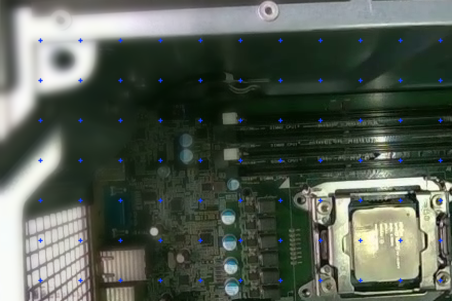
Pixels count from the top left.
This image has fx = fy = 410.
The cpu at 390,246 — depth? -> 23.9 centimetres
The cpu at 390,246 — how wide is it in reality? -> 4.3 centimetres
